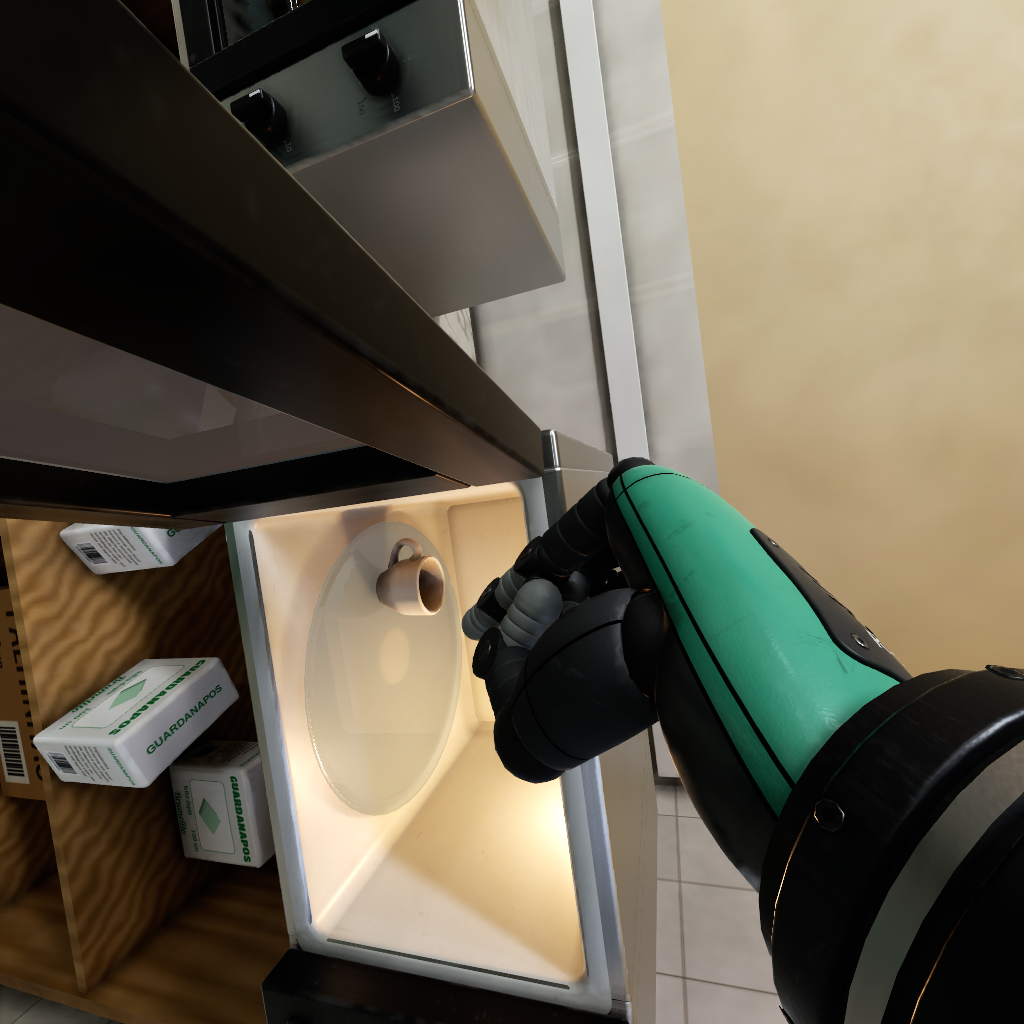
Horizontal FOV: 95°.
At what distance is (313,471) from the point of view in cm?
25.2

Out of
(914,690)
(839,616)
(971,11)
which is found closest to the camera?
(914,690)

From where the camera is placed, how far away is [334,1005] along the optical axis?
334mm

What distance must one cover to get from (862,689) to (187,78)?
0.135 m

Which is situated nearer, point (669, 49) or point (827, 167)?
point (827, 167)

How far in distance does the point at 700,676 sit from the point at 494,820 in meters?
0.499

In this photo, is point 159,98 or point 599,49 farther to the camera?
point 599,49

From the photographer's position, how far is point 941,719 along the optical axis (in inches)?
2.13

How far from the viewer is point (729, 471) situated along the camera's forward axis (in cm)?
89.3

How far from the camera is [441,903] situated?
1.280 feet

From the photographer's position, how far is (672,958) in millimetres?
623

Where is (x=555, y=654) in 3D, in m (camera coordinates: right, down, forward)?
(0.010, 0.031, 0.103)

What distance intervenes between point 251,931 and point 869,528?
1179 mm

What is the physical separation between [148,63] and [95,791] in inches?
36.01

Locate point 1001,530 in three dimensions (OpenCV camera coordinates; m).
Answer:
(0.810, 0.031, 0.776)

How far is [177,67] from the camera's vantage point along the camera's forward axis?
0.068m

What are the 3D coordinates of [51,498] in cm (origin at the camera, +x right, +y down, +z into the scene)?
(-22.7, -0.7, 23.2)

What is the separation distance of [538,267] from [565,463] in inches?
15.04

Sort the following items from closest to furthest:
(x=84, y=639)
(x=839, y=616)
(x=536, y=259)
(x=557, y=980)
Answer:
1. (x=839, y=616)
2. (x=557, y=980)
3. (x=536, y=259)
4. (x=84, y=639)

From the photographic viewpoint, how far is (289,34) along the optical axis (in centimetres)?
35.3

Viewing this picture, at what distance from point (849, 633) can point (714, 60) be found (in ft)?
3.879

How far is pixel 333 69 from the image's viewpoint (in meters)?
0.346
